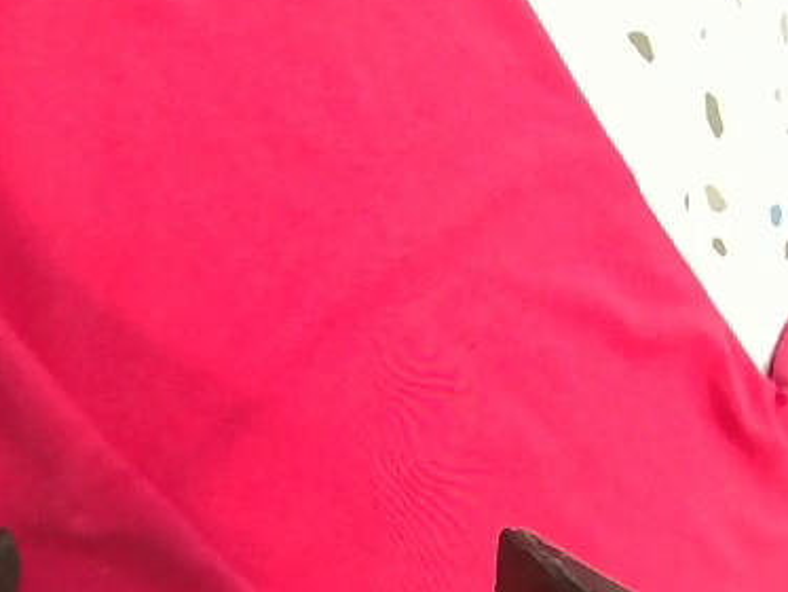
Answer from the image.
**Question:** Does the ray from the fingers go within 4 cm of the red fabric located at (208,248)? Yes or no?
**Answer:** Yes

**Question:** How much more forward travel do the fingers need to be level with the red fabric, in centimeters? Tell me briefly.
**Answer:** 7.0 cm or so.

